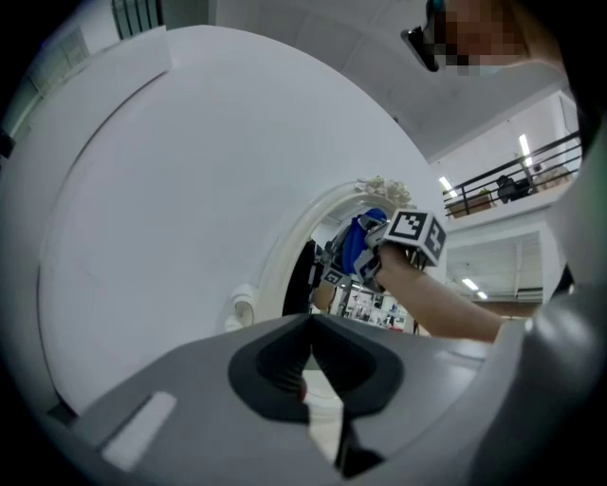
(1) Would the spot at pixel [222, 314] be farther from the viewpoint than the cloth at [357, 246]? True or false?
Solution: False
